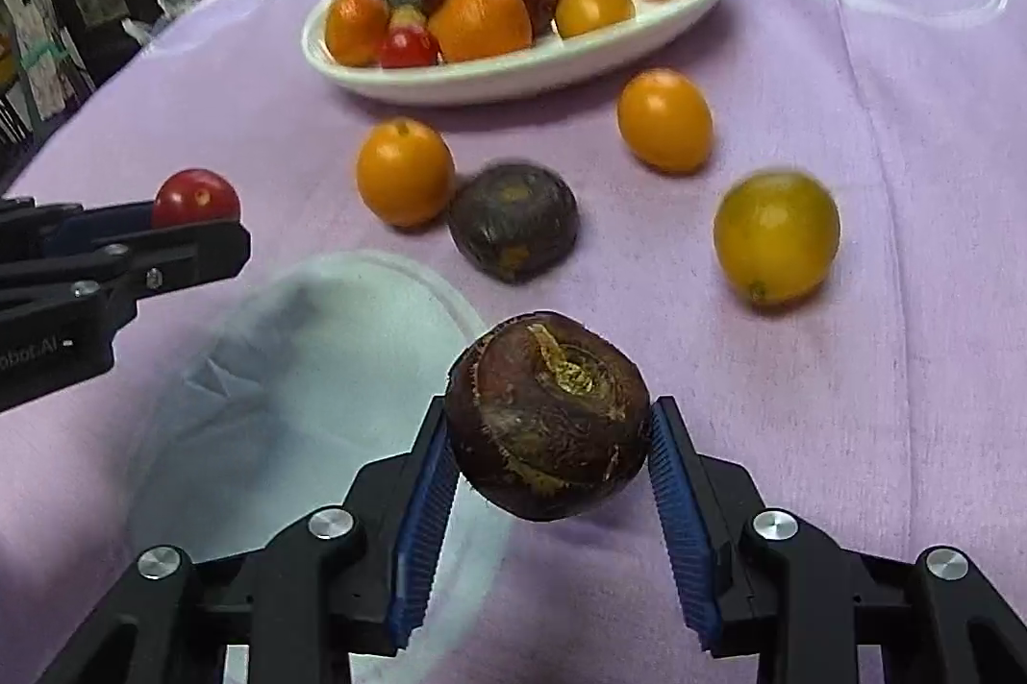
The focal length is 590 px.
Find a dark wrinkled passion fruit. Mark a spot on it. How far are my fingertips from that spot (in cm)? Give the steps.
Where the fingertips would meet: pixel (559, 427), depth ≈ 12.9 cm
Dark wrinkled passion fruit: pixel (550, 414), depth ≈ 10.3 cm
Forward = object depth − fingertip depth = 10.3 − 12.9 = -2.6 cm
Right of the fingertips ≈ -0.2 cm
Down from the fingertips ≈ -1.0 cm
Total distance = √(forward² + right² + down²) = √((-2.6)² + (-0.2)² + (-1.0)²) = 2.8 cm
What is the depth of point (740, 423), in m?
0.149
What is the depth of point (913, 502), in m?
0.121
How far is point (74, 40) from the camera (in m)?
1.342
